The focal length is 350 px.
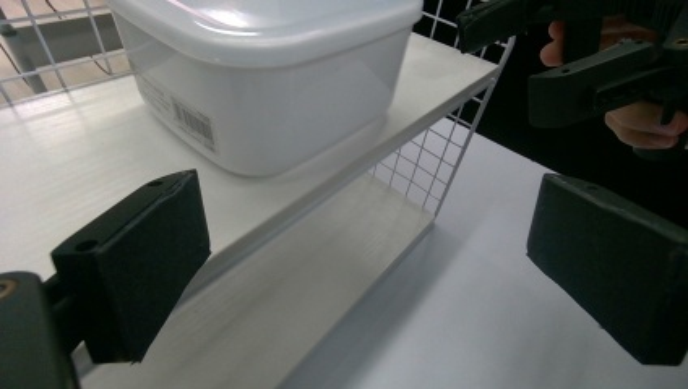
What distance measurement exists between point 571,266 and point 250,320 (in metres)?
0.277

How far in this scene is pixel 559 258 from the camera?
0.083 meters

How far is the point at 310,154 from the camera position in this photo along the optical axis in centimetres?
17.0

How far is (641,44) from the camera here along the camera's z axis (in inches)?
4.91

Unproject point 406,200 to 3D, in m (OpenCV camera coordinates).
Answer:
(0.076, 0.007, 0.431)

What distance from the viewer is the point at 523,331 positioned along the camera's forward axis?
0.341m

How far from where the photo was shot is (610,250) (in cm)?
7.1

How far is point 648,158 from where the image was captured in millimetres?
222

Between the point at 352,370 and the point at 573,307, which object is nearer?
the point at 352,370

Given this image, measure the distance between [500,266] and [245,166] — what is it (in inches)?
13.37

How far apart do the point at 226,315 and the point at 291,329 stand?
58mm

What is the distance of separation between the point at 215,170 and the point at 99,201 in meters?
0.047

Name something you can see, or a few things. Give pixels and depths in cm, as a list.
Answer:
- white lidded plastic container (268, 80): 12.3 cm
- white shelf board (73, 187): 14.7 cm

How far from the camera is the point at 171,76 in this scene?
13.8cm

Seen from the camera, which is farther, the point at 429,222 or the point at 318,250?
the point at 429,222

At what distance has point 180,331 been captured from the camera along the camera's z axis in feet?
0.955

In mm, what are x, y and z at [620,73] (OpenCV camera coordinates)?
(101, -44, 127)

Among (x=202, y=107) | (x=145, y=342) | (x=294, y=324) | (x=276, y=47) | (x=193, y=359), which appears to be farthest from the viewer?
(x=294, y=324)
